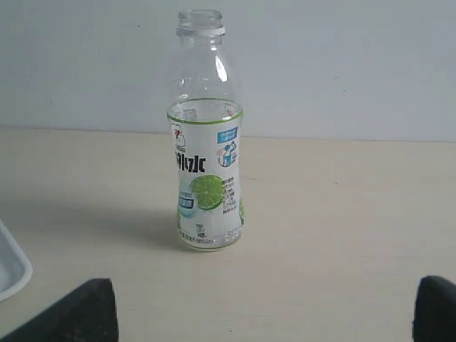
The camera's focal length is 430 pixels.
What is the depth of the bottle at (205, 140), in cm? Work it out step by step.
True span ≈ 22.2 cm
Opposite edges: (204, 10), (206, 249)
Span in the image = sqrt((206 - 204)^2 + (249 - 10)^2) = 239 px
Depth = focal length * true span / span in the image = 430 * 22.2 / 239 = 39.9 cm
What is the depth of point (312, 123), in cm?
68.8
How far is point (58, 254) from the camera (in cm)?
44.2
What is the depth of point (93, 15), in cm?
62.0
